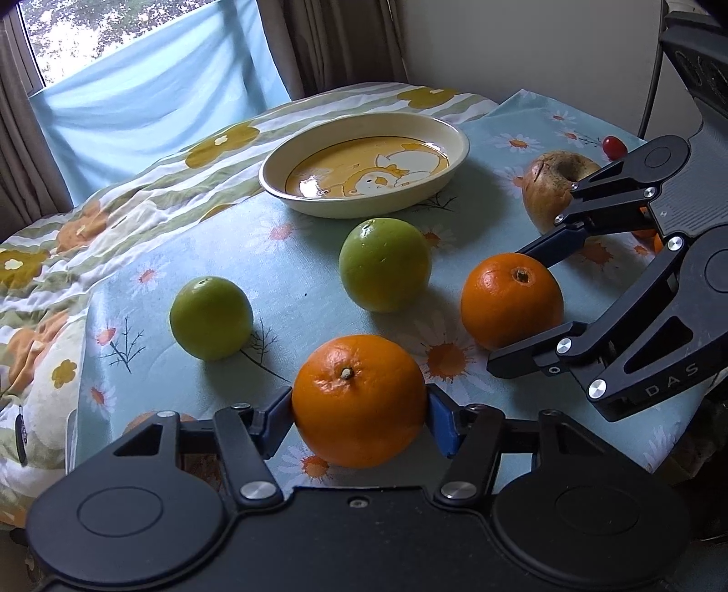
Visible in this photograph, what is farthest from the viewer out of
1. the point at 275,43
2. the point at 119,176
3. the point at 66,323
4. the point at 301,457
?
the point at 119,176

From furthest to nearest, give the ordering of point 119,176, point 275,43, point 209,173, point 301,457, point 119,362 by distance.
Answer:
point 119,176
point 275,43
point 209,173
point 119,362
point 301,457

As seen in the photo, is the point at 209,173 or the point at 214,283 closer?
the point at 214,283

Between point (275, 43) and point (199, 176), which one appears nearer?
point (199, 176)

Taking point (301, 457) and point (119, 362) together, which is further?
point (119, 362)

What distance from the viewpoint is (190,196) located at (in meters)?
0.794

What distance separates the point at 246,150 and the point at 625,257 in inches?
38.66

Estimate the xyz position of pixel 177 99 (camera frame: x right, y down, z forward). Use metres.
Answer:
(-0.801, -0.956, 1.116)

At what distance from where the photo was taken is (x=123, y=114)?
1.022 m

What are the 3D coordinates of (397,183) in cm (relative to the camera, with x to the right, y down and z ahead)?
(3.5, -12.0, 29.2)

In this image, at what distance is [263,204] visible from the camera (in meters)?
0.323

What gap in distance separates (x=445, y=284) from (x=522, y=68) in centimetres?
107.3

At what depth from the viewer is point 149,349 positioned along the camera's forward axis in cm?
22.8

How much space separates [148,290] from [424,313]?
0.815 ft

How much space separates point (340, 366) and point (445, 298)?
0.347ft

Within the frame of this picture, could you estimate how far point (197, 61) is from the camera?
1.046 m

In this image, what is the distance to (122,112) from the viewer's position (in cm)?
101.2

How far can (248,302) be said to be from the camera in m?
0.210

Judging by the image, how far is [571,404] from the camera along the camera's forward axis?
0.152 metres

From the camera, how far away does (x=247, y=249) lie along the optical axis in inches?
10.96

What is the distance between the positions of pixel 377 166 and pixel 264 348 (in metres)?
0.215

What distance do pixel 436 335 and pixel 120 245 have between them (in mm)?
878

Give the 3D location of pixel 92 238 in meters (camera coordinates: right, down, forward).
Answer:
(-0.832, -0.242, 0.799)
